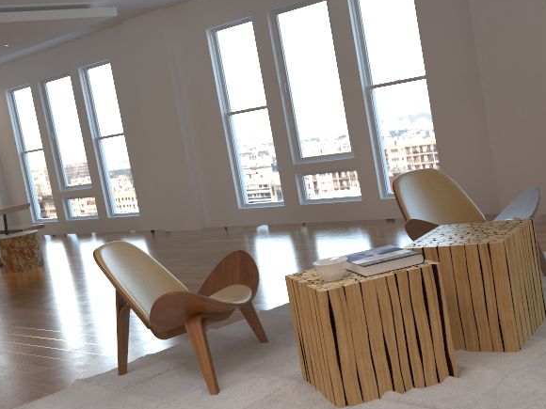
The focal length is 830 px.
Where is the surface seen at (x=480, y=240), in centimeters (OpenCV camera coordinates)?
(96, 17, 392)

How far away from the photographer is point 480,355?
12.7 feet

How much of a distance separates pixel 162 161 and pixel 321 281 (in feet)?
23.2

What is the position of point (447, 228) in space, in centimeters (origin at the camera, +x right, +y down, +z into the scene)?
(91, 12, 439)

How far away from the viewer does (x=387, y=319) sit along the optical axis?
3529 millimetres

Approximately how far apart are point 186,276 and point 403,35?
10.2ft

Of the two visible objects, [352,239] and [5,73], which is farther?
[5,73]

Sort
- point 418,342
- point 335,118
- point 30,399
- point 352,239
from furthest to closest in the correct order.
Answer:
1. point 335,118
2. point 352,239
3. point 30,399
4. point 418,342

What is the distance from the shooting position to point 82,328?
591 centimetres

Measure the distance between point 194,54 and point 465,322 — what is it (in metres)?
6.61

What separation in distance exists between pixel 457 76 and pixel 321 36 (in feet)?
5.46

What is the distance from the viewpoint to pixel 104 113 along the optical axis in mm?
11477

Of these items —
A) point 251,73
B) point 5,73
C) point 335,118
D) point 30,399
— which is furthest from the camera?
point 5,73

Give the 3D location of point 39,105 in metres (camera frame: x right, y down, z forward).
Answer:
(-3.49, -1.47, 12.33)

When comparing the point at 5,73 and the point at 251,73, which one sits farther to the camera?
the point at 5,73

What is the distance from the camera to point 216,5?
9.45 metres

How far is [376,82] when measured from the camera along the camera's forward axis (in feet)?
27.4

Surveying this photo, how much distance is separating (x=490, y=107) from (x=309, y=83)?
2211mm

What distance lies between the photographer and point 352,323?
3.48 meters

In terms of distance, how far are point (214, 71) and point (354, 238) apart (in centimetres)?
310

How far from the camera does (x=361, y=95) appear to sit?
27.4 feet

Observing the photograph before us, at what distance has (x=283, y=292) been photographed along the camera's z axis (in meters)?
5.92
